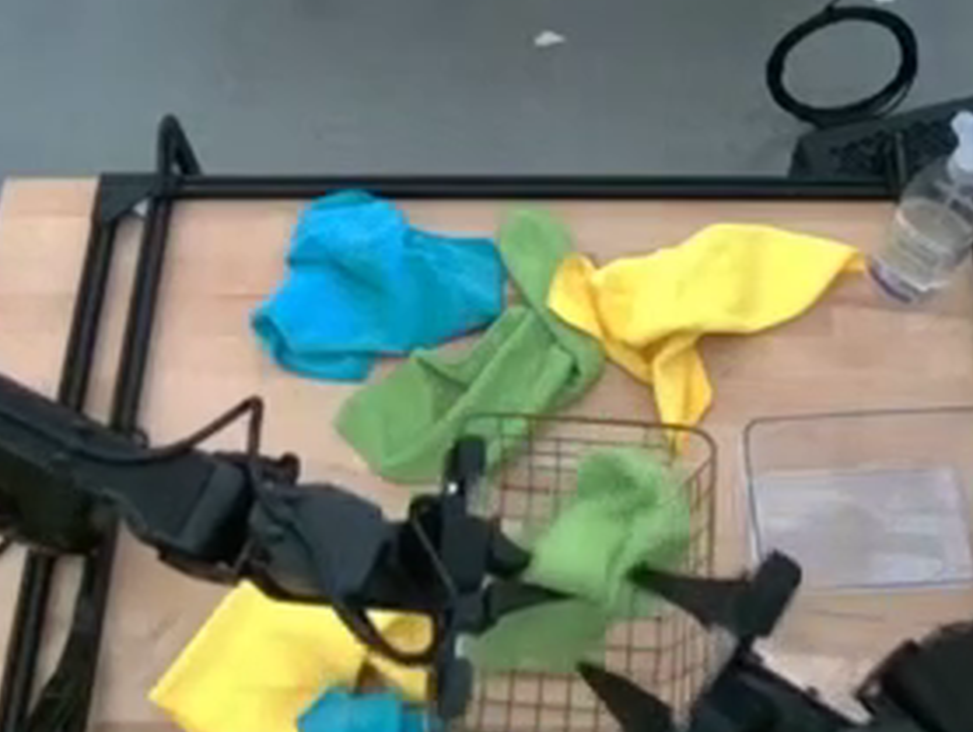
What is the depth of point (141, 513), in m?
0.675
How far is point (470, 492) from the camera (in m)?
0.760
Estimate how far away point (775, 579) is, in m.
0.673
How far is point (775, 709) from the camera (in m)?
0.673
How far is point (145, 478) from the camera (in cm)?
68.2
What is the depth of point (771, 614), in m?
0.673
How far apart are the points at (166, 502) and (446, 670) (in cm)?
20.0
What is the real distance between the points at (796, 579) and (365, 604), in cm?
27.1
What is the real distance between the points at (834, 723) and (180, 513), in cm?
42.1
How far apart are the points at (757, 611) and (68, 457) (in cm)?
42.5
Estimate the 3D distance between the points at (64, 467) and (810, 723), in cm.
47.7
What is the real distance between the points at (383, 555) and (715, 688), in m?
0.229
